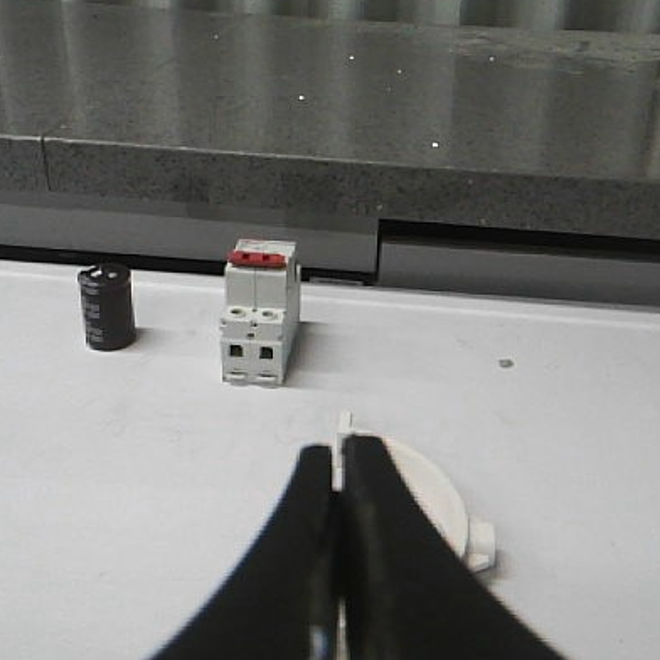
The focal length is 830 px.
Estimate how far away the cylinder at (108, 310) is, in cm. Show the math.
Physical span ≈ 5.3 cm
Edges: (102, 263), (113, 348)
Span in pixels = √((113 − 102)² + (348 − 263)²) = 86 px
Depth = focal length × physical span ÷ span in pixels = 830 × 5.3 ÷ 86 = 51.2 cm
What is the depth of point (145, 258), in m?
0.62
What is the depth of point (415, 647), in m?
0.07
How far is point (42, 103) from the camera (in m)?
0.66
